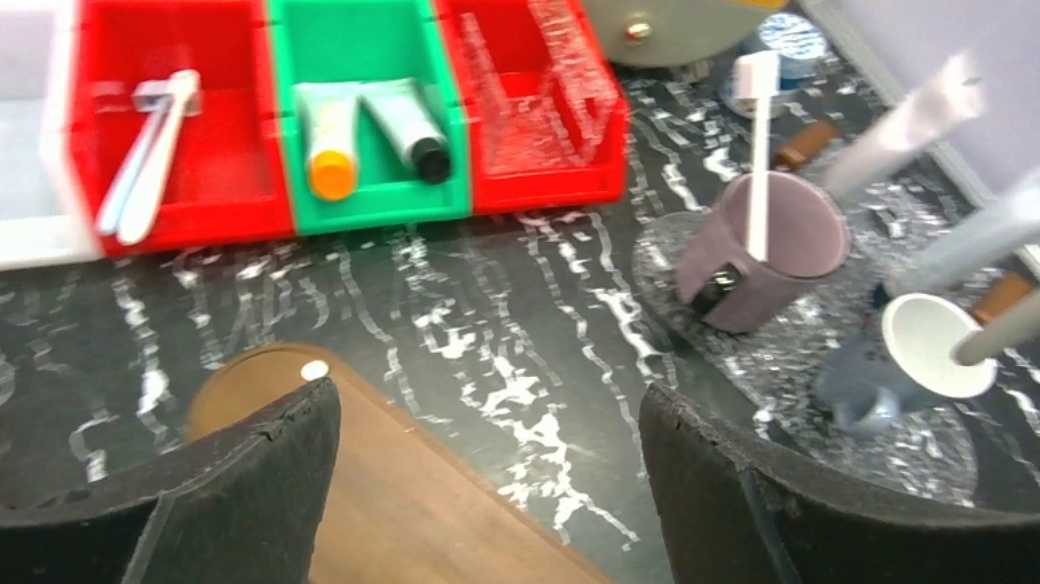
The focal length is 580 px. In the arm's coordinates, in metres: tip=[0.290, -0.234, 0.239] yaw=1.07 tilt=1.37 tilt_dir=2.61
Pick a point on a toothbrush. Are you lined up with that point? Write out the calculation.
Toothbrush: pixel (757, 66)
Where the gripper would land if lowered vertically: (439, 523)
Error right in the picture ≈ 0.178 m
Error up in the picture ≈ 0.259 m
Picture right, in the arm's axes = (cos(yaw), sin(yaw)) = (cos(1.07), sin(1.07)) = (0.480, 0.877)
Picture up, in the arm's axes = (-sin(yaw), cos(yaw)) = (-0.877, 0.480)
Move = error right × picture right + error up × picture up = 0.178 × (0.480, 0.877) + 0.259 × (-0.877, 0.480) = (-0.142, 0.280) m
Goal = tip + move = (0.290, -0.234) + (-0.142, 0.280) = (0.148, 0.046) m
Distance to move = √((-0.142)² + 0.280²) = 0.314 m
Lined up (within 0.02 m)? 0.314 ≥ 0.02, so no
